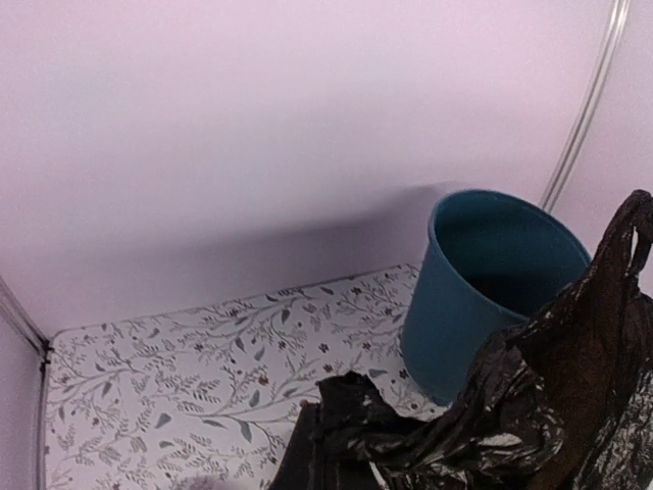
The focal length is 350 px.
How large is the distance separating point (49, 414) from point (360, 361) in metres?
0.544

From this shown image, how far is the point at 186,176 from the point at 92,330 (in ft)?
1.209

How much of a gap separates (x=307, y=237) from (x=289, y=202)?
8.4cm

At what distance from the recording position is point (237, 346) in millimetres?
557

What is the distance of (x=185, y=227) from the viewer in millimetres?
492

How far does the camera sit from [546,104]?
1.864 feet

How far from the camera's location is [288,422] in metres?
0.466

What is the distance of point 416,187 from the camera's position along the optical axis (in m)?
0.599

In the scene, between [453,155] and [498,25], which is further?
[453,155]

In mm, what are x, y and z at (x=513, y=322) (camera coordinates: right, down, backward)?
(189, 81, -305)

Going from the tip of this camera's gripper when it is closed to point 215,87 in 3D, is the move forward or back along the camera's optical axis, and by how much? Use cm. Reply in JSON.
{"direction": "forward", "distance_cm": 28.4}

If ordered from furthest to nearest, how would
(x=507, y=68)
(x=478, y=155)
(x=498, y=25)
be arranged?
1. (x=478, y=155)
2. (x=507, y=68)
3. (x=498, y=25)

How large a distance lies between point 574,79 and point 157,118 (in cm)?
77.3

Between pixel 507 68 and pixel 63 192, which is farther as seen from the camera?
pixel 507 68

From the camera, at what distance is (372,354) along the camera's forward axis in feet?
1.855

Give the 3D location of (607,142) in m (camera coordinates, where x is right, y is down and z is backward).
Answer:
(0.632, -0.218, -0.574)

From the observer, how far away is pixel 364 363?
551 mm

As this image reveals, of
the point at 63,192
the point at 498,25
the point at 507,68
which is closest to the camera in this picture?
the point at 63,192

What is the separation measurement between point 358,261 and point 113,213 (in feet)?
1.475

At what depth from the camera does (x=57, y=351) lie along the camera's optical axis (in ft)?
1.609

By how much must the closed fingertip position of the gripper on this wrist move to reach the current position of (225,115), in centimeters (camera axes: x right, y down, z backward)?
(-12.3, -20.8, -31.3)

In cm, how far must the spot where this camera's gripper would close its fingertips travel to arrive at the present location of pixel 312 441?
2.3

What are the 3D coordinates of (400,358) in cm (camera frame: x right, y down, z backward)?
(13.1, 20.2, -56.2)

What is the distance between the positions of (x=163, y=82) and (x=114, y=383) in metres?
0.466

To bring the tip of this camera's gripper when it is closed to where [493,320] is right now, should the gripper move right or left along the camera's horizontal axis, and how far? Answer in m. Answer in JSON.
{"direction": "right", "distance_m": 0.173}

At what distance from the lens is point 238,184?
0.477 metres
